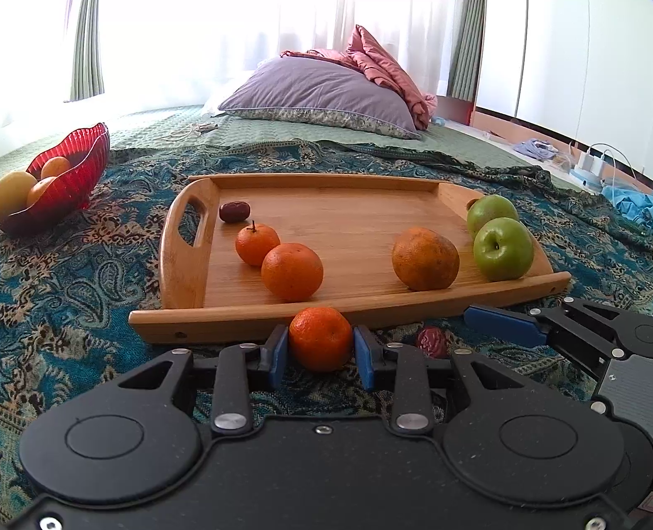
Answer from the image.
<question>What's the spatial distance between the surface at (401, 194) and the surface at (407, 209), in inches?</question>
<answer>Approx. 2.1in.</answer>
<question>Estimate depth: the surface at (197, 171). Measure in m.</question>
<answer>Approx. 0.440m.</answer>
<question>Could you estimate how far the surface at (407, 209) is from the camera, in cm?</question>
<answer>Approx. 37.0cm.</answer>
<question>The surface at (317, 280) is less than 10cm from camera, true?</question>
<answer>No.</answer>
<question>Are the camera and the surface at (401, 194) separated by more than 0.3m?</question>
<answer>Yes.</answer>
